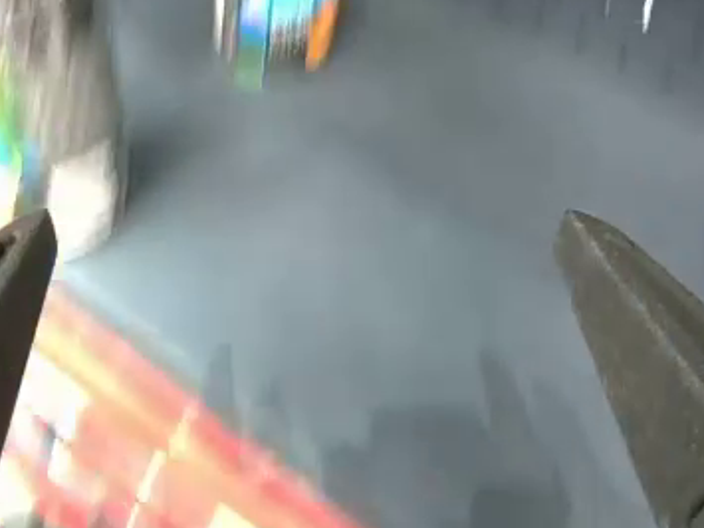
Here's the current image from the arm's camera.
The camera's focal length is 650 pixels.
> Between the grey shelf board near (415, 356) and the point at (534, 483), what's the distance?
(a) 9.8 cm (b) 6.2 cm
(b)
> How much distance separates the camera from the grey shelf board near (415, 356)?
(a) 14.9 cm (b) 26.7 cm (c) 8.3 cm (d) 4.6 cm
(b)
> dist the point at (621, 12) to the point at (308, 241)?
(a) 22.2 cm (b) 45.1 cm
(a)
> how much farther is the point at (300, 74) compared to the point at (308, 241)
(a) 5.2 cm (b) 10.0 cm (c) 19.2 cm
(a)
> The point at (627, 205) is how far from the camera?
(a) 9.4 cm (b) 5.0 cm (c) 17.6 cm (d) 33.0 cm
(d)
